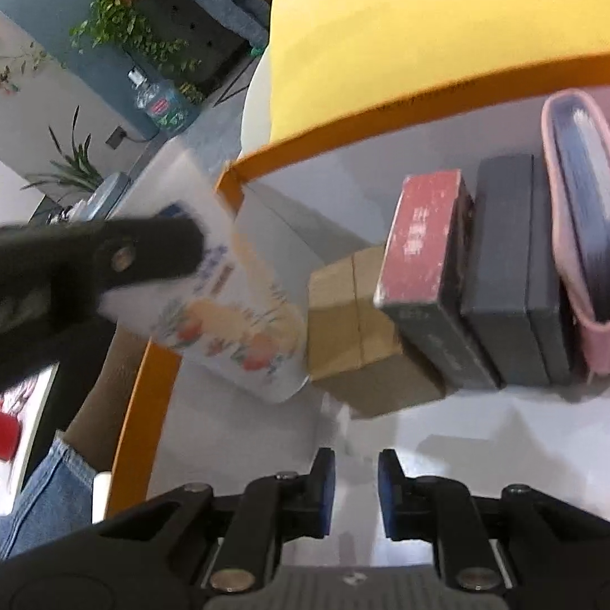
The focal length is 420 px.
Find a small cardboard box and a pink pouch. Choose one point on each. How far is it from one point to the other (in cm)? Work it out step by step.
Small cardboard box: pixel (358, 360), depth: about 15.9 cm
Pink pouch: pixel (604, 342), depth: about 11.9 cm
Gap in the image plane: about 8.0 cm
Depth gap = 15.9 - 11.9 = 4.0 cm
Total distance = sqrt(gap in the image plane^2 + depth gap^2) = sqrt(8.0^2 + 4.0^2) = 8.9 cm
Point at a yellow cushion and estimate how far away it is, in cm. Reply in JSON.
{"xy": [349, 47], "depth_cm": 22.7}
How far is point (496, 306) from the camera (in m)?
0.12
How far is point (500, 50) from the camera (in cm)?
17.7
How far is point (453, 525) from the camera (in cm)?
7.4
